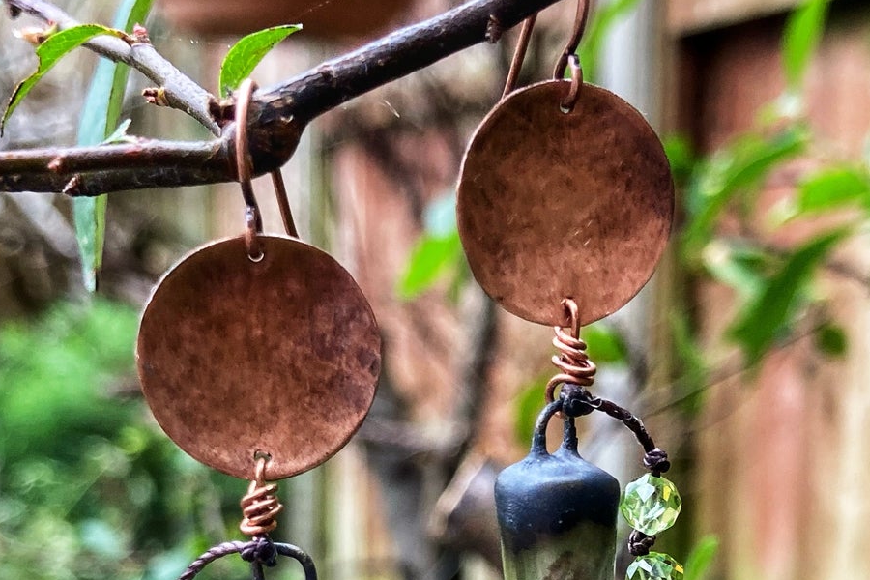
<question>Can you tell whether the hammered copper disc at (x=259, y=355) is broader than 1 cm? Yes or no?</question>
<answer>yes</answer>
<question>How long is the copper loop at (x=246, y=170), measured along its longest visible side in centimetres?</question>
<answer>1.4 cm</answer>
